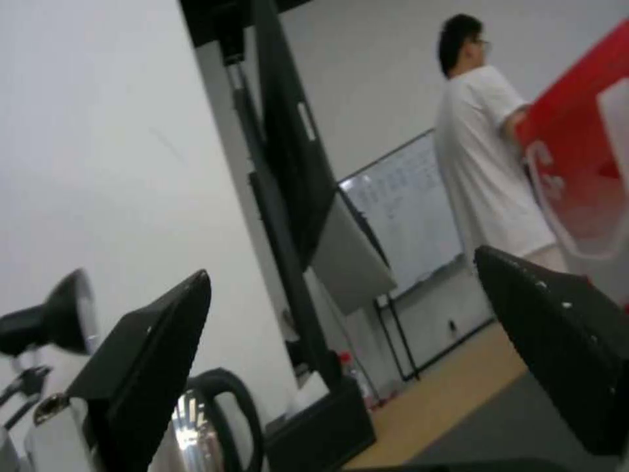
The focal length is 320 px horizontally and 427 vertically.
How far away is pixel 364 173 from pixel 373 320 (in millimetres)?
992

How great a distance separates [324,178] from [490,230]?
0.82 metres

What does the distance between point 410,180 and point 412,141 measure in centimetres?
30.4

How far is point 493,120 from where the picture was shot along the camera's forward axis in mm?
1224

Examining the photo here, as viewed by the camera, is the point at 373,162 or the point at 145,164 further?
the point at 373,162

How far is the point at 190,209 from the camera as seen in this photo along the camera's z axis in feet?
2.45

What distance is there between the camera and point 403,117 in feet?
10.06

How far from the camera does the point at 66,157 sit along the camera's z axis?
0.71 metres

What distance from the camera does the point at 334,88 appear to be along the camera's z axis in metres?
3.01

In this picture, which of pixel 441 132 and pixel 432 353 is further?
pixel 432 353

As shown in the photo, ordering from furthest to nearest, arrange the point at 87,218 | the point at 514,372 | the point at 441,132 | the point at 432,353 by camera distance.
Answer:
the point at 432,353, the point at 441,132, the point at 87,218, the point at 514,372

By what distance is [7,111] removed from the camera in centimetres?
69.9

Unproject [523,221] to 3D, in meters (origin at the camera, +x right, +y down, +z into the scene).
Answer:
(0.764, -0.056, 1.168)

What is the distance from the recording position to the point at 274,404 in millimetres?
722

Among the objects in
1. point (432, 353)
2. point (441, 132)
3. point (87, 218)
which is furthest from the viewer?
point (432, 353)

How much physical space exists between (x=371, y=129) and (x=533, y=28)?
79.44 inches

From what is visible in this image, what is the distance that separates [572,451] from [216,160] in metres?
0.74

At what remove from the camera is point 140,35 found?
775 mm

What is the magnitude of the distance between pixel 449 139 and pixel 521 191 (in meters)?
0.31

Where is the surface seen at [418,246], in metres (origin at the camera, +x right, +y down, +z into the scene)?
(0.917, 0.033, 2.869)

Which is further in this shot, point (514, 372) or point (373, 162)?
point (373, 162)

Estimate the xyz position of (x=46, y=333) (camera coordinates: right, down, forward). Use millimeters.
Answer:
(-523, 133, 608)

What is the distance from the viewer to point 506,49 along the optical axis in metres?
3.25
